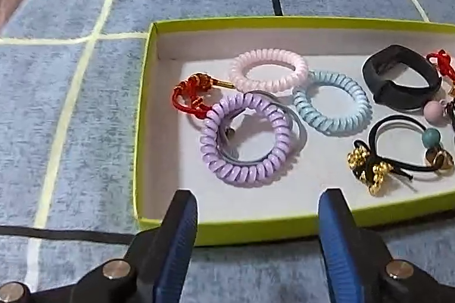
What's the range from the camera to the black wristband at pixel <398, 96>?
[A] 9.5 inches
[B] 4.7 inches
[A] 9.5 inches
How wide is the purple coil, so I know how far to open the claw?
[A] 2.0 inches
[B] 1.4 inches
[A] 2.0 inches
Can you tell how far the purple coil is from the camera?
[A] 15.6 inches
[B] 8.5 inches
[B] 8.5 inches
